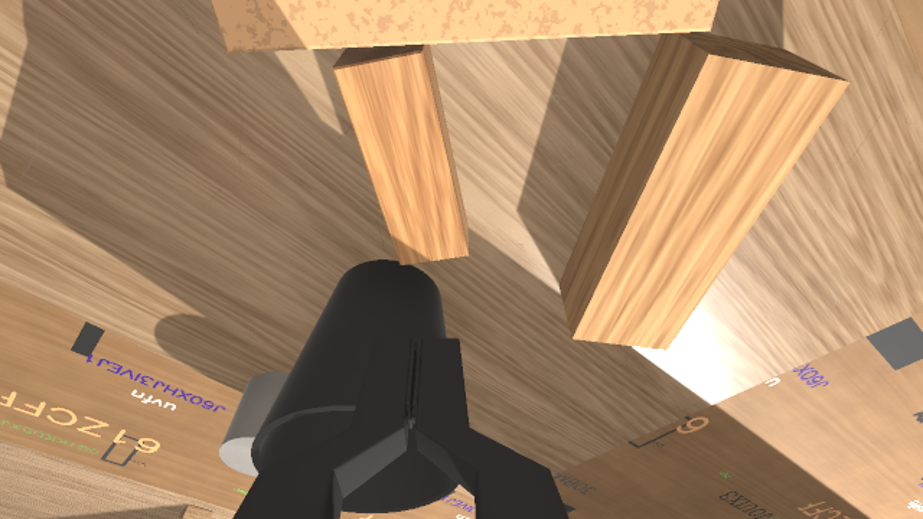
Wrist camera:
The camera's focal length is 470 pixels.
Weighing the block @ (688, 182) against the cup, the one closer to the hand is the cup.
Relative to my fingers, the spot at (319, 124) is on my left.
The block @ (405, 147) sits 9.1 cm from the gripper's fingertips.
